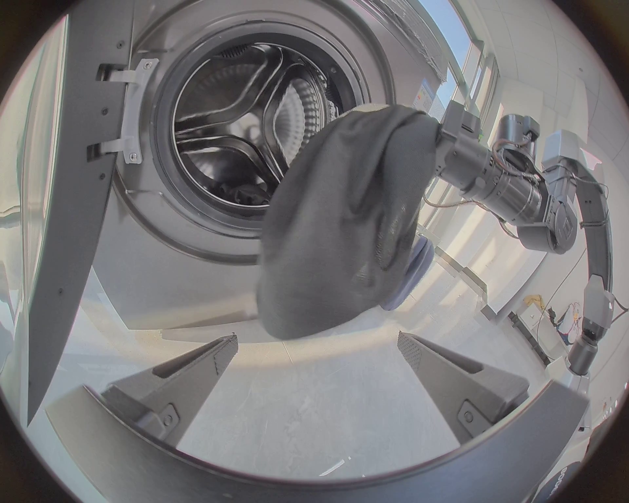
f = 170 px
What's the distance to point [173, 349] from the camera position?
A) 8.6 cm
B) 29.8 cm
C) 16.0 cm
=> B
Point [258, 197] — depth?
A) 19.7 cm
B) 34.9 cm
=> B
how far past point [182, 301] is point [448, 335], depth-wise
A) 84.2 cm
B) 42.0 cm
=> B
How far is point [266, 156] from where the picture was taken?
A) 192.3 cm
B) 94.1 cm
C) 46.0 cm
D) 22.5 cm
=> C
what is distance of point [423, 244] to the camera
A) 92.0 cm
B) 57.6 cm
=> B
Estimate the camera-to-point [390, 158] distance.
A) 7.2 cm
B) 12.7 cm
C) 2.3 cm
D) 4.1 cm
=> B
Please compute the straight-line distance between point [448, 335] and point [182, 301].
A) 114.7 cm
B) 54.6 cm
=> A
